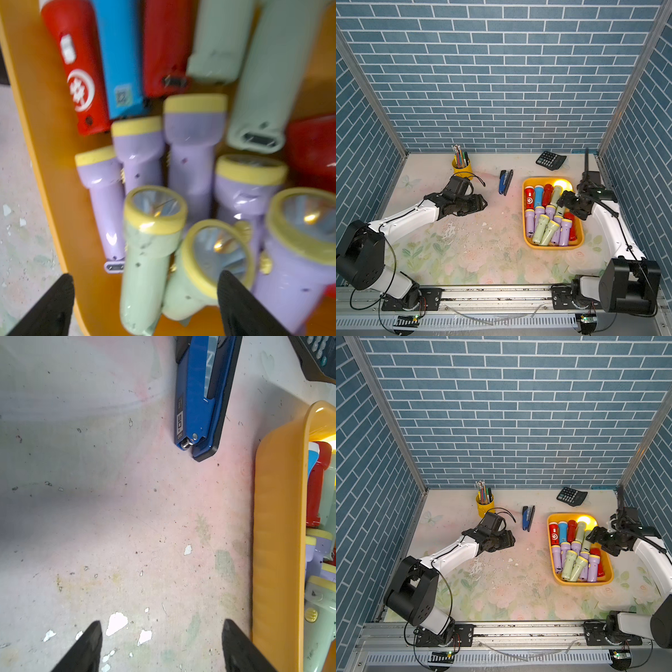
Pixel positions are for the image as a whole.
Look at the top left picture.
Robot, how far forward along the tool axis is the orange-yellow tray near x=37, y=133 from your fingertips?
A) 184 millimeters
B) 103 millimeters
B
Does the ray from the fingers go within 50 millimeters of the orange-yellow tray near x=37, y=133?
A) Yes
B) No
B
